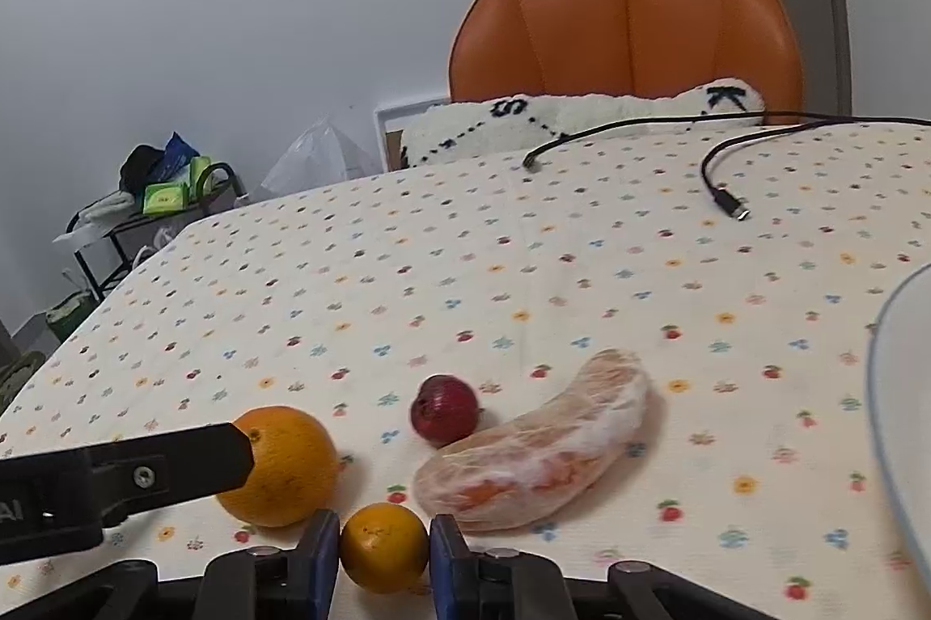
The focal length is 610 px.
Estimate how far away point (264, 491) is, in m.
0.183
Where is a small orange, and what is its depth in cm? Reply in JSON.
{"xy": [382, 541], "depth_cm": 12.4}
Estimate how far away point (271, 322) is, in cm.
32.4
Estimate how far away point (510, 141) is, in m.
0.682
